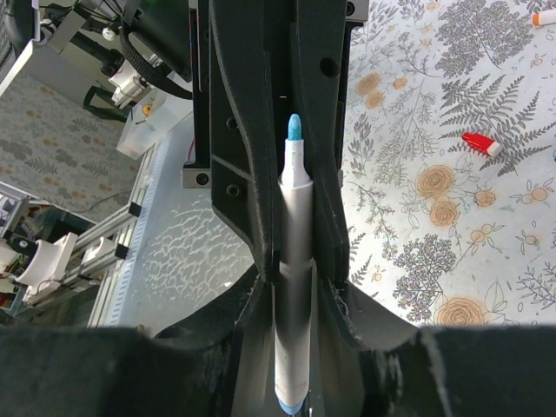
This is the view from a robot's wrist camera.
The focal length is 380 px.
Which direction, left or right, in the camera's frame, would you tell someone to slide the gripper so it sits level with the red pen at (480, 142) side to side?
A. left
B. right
B. right
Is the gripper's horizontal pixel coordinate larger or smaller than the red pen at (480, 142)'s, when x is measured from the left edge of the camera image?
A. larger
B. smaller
B. smaller
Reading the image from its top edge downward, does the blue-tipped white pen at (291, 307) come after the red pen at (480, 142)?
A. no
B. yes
B. yes
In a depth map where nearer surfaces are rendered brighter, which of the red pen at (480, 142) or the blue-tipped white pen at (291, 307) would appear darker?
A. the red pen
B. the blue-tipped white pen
A. the red pen
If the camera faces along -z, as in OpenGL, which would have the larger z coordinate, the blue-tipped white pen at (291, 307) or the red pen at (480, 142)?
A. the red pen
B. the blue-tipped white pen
B. the blue-tipped white pen
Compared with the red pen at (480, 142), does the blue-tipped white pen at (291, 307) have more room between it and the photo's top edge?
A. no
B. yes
B. yes
